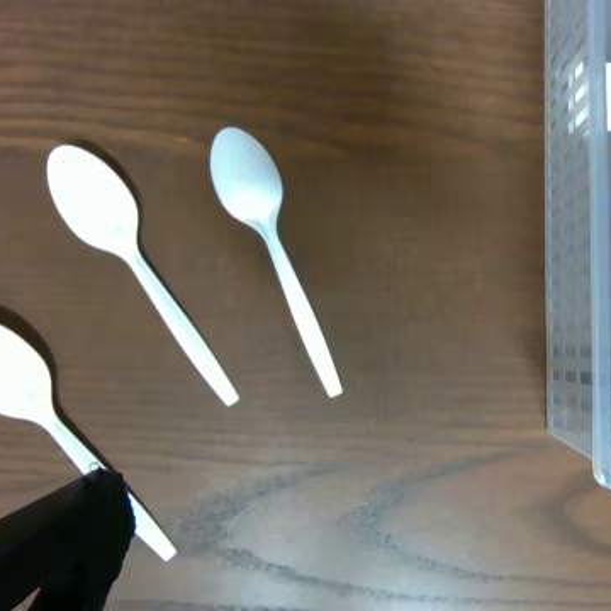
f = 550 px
side-to-side offset of the white plastic spoon @ <0, 367> from fingertips
Give it in inches. Leave out the unit. Positive means right.
Answer: -8.0
How far does the TCP still need to travel forward to reach the level of the white plastic spoon @ <0, 367>? Give it in inches. Leave out the unit.
Answer: 6.9
